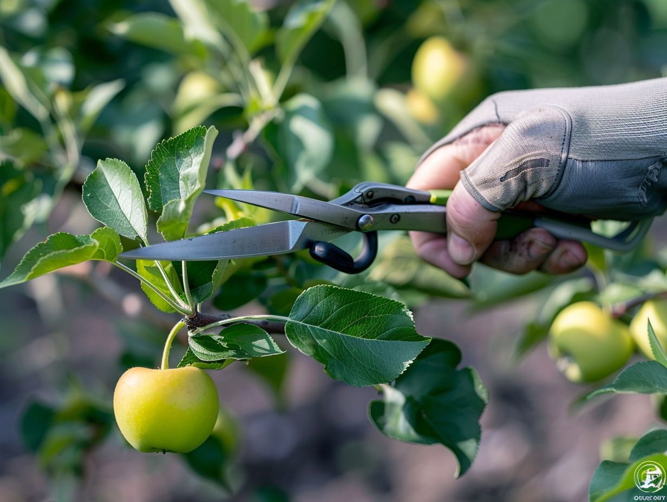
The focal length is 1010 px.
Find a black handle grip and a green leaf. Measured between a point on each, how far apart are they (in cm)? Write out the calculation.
Black handle grip: pixel (345, 257), depth ≈ 45.1 cm
Green leaf: pixel (354, 335), depth ≈ 41.7 cm
Offset in the image plane ≈ 3.2 cm
Depth offset = 45.1 − 41.7 = 3.4 cm
Straight-line distance = √(offset in the image plane² + depth offset²) = √(3.2² + 3.4²) = 4.7 cm
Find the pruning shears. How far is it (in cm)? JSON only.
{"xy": [360, 218], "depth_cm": 46.5}
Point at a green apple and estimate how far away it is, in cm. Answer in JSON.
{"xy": [165, 409], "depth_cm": 40.4}
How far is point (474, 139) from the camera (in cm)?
49.6
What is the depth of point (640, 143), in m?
0.466
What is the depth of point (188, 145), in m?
0.423
